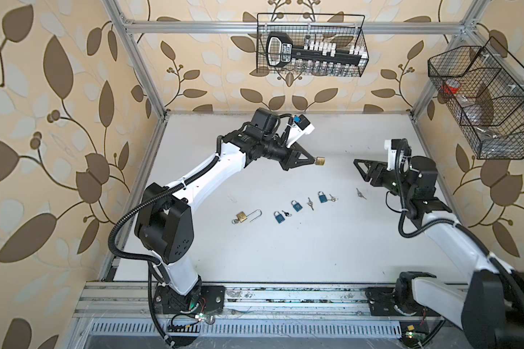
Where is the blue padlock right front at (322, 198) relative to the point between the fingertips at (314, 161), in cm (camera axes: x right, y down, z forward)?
5.7, 14.7, 18.6
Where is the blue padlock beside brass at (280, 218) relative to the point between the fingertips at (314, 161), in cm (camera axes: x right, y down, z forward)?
-9.5, 20.6, 13.9
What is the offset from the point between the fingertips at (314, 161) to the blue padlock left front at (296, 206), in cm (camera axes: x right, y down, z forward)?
-3.6, 16.9, 16.6
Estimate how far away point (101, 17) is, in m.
0.884
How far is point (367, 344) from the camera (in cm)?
69.0
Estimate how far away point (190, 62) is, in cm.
107.7
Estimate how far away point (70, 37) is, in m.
0.725
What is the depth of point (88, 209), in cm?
80.1
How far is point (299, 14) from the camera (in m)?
0.919
